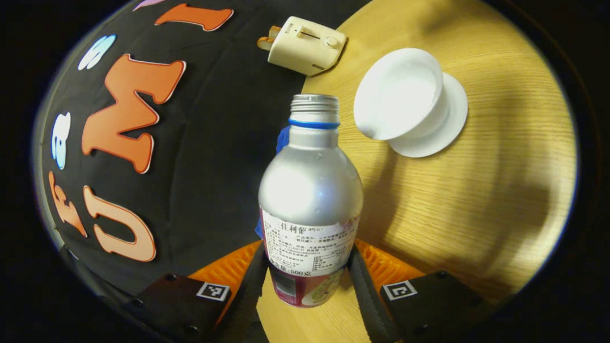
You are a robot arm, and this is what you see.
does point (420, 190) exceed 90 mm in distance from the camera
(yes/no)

yes

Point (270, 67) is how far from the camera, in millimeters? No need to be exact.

452 mm

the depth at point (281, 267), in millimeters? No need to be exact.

100 mm

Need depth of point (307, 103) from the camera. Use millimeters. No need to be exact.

83 mm

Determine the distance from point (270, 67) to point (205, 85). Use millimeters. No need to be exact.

204 mm

